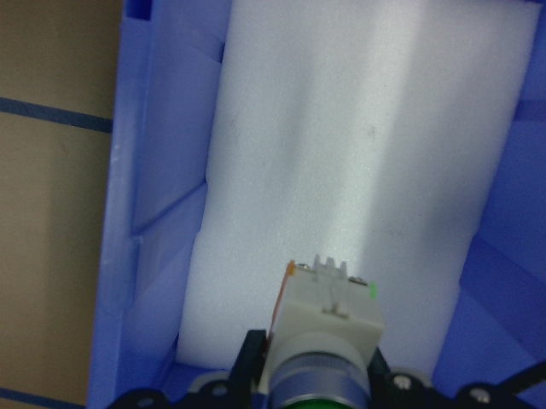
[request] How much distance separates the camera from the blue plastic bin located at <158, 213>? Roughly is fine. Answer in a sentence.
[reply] That's 19 cm.
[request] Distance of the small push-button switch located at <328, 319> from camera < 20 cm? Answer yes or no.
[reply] Yes.
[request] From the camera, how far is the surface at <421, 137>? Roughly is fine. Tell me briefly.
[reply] About 27 cm.
